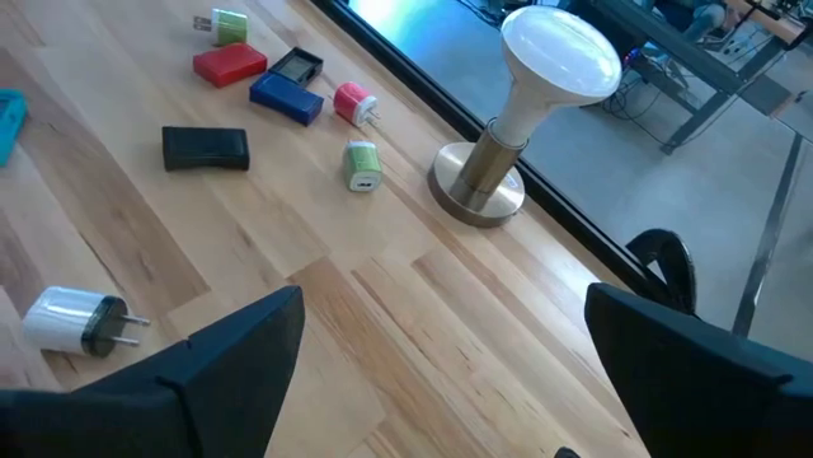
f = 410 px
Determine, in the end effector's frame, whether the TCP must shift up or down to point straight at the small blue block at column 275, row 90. up
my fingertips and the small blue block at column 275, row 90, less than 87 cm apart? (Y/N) Y
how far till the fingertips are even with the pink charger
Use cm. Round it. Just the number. 33
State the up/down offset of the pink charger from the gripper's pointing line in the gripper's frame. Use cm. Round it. up by 3
